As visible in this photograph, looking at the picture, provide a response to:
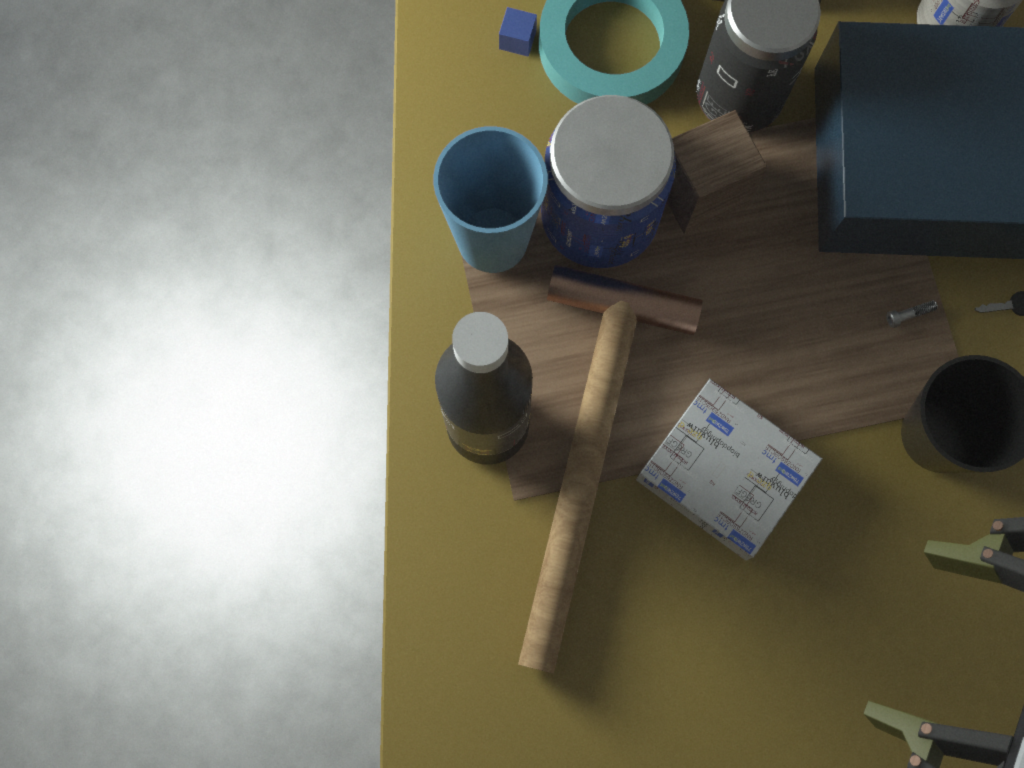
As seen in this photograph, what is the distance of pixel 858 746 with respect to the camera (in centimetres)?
81.9

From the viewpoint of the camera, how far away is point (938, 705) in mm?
825

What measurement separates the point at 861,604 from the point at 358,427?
3.408ft

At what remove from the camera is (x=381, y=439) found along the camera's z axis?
1759mm

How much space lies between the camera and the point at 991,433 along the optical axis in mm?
842

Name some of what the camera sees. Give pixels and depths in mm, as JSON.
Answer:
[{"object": "box", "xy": [729, 470], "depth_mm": 832}, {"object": "block", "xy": [714, 171], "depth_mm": 836}]

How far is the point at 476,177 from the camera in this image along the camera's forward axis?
853 millimetres

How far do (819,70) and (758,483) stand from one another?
0.327m

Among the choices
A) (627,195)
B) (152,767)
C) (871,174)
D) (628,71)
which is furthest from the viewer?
(152,767)

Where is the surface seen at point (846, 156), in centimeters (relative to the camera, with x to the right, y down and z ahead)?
(23.4, -15.9, 84.0)

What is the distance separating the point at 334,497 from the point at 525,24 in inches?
38.15

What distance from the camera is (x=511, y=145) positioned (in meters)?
0.810

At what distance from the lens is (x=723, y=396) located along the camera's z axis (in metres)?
0.844

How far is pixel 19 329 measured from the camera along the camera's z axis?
179.6 cm

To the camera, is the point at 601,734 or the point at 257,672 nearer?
the point at 601,734

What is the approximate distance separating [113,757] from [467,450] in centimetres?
108.9

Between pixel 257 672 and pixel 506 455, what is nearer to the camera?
pixel 506 455

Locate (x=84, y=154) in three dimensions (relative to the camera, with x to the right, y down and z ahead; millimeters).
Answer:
(-664, -356, 1861)
